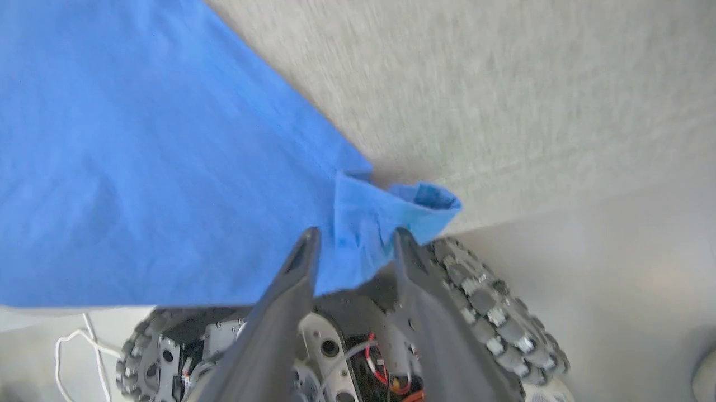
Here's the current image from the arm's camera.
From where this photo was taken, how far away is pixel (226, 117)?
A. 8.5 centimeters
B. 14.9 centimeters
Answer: B.
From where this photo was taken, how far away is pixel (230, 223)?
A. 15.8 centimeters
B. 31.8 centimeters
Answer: A.
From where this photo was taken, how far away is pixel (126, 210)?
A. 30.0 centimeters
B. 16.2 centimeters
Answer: B.
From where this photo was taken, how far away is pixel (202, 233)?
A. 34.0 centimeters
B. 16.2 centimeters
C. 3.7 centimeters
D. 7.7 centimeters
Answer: B.
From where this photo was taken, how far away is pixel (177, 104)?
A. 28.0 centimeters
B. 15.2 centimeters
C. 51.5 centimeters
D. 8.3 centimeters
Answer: B.
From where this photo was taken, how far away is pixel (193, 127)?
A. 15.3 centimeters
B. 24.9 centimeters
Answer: A.
